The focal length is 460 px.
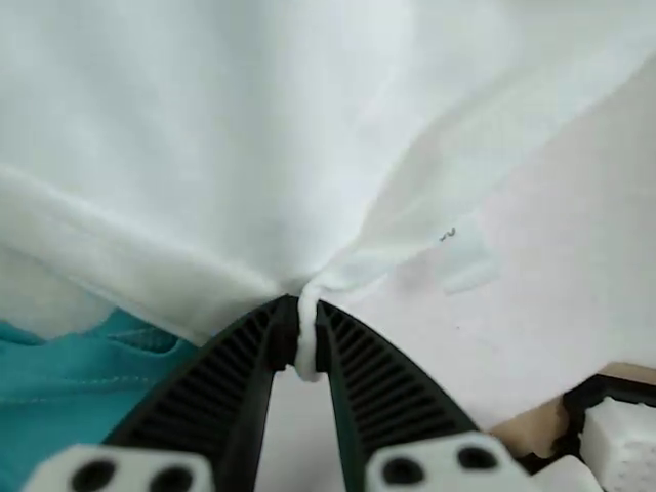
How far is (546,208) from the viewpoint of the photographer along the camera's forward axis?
127 mm

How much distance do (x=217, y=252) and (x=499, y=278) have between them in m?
0.083

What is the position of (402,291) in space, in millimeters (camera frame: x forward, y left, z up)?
(140, -26, -15)

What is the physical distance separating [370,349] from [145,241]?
69 millimetres

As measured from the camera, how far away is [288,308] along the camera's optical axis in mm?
126

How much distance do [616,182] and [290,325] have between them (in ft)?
0.308

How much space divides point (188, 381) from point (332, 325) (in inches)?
1.49

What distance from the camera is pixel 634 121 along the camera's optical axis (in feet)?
0.377

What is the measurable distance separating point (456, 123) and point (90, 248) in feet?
0.337

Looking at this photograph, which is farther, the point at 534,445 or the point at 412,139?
the point at 534,445

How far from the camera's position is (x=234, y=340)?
10.8 cm

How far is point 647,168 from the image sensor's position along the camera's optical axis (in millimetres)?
122

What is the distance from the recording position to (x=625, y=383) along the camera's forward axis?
0.166 meters

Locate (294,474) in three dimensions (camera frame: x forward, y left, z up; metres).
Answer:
(0.177, 0.008, -0.088)

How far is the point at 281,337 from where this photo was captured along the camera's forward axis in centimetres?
11.7

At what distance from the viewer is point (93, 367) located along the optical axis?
5.34 inches

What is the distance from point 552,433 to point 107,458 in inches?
6.70

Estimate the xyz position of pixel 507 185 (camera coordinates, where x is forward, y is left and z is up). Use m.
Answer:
(0.124, -0.050, 0.015)

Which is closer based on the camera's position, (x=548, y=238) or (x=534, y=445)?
(x=548, y=238)

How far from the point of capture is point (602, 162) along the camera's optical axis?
120 mm

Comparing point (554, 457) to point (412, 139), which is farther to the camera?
point (554, 457)
